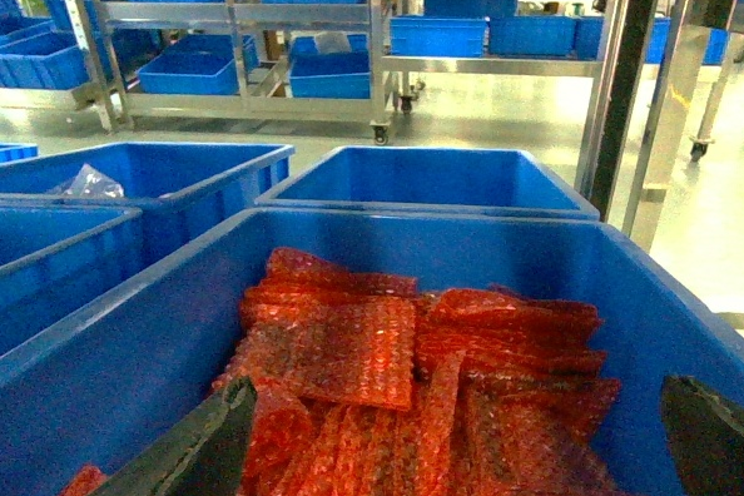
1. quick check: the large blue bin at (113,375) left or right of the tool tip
Left
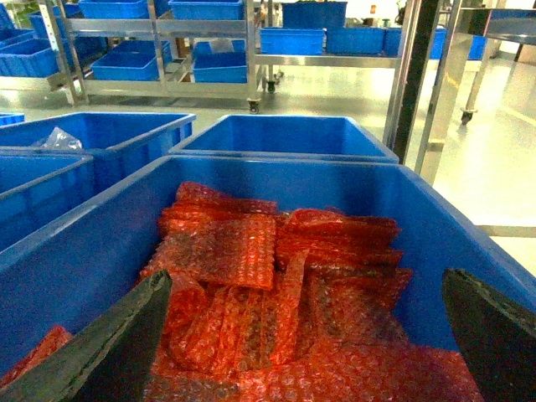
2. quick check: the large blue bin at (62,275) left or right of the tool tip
Left
